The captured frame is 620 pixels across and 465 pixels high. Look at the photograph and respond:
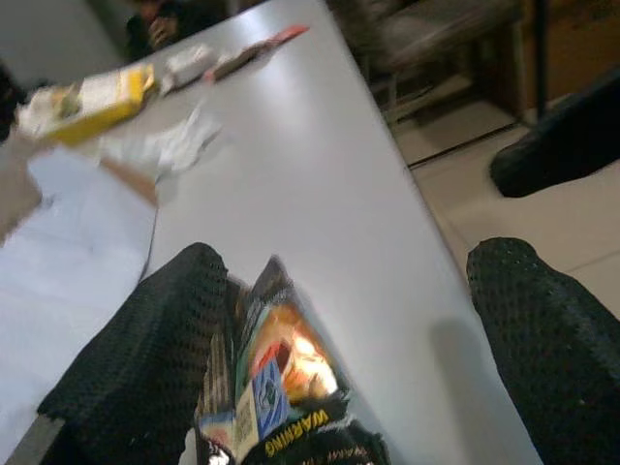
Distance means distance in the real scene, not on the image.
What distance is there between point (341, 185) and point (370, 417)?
0.442 ft

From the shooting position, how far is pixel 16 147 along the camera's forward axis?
234mm

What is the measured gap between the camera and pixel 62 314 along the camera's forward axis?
0.644 feet

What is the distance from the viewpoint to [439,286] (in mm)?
153

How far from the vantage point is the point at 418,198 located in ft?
0.647

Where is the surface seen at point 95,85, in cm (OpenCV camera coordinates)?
(-30.6, -20.9, 55.0)

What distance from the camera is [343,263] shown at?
182 mm

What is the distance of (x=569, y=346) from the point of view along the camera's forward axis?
2.39 inches

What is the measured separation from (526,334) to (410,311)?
3.05 inches

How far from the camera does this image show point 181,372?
0.070 meters

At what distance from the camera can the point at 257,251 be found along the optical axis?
0.212 metres

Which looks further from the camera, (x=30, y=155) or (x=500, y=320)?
(x=30, y=155)

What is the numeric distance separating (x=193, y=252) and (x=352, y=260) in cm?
10.2

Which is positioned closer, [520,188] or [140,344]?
[140,344]

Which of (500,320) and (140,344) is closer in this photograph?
(140,344)

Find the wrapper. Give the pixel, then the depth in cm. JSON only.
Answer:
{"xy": [277, 388], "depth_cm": 11.6}

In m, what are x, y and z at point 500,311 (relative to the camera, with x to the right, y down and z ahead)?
(0.040, 0.016, 0.083)

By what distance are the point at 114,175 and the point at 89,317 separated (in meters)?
0.116
